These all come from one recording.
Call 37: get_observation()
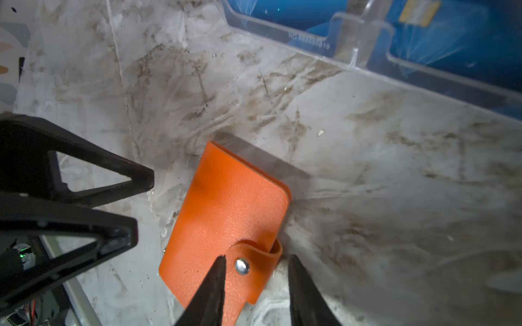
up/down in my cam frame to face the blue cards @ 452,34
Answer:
up
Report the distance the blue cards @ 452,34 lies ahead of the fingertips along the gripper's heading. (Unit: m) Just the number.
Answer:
0.022
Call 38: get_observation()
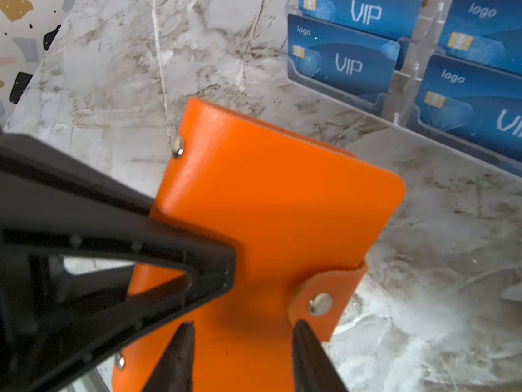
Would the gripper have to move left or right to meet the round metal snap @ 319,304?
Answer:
right
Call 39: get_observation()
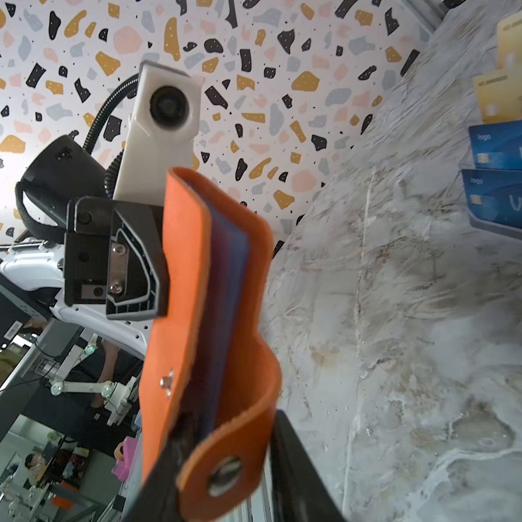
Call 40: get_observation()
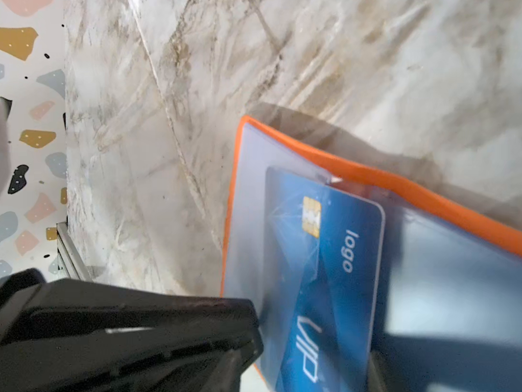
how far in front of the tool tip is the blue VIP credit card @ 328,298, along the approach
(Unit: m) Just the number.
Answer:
0.014
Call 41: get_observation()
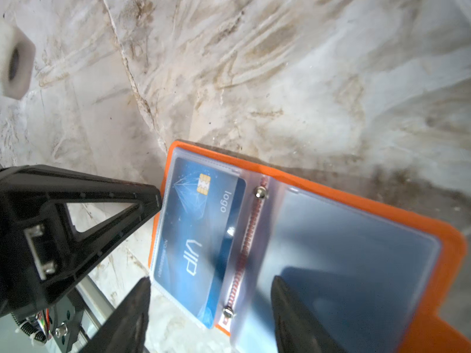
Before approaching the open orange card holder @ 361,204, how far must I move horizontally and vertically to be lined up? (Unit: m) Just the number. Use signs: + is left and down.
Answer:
[-0.066, -0.038]
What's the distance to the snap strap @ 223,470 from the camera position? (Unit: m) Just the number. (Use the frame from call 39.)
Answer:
0.069
